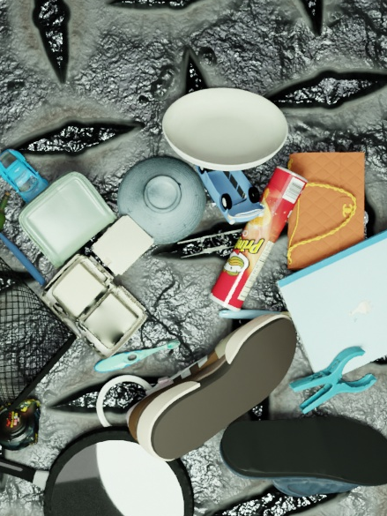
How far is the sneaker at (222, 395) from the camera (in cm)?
117.8
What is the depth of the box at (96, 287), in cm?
120.6
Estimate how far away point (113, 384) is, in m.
1.209
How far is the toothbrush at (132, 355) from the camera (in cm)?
121.8
